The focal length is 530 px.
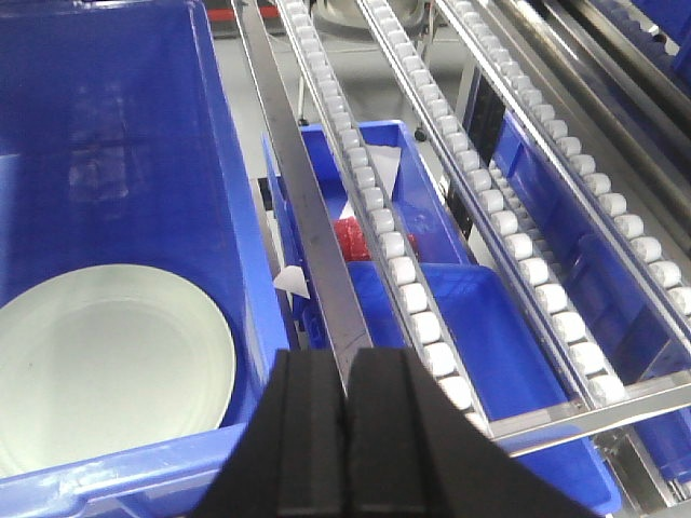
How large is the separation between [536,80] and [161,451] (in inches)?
29.48

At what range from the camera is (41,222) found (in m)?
0.559

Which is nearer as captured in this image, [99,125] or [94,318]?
[94,318]

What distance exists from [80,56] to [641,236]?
24.13 inches

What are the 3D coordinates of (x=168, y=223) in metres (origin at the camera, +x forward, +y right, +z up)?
(0.575, -0.189, 0.019)

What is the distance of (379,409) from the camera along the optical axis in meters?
0.092

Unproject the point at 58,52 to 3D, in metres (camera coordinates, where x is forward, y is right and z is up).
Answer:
(0.536, -0.286, 0.189)

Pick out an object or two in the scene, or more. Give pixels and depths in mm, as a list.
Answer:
- large blue bin (131,131): 626 mm
- green plate (108,367): 450 mm

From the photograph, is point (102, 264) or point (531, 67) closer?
point (102, 264)

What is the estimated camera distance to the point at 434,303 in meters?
0.528

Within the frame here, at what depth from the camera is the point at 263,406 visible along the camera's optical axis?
0.308ft

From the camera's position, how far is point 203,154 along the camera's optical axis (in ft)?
2.100

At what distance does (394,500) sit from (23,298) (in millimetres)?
507

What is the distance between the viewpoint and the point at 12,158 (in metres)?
0.612

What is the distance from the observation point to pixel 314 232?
541 mm

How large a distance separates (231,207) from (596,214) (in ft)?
1.470

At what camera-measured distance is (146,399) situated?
1.424ft

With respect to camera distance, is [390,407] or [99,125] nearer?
[390,407]
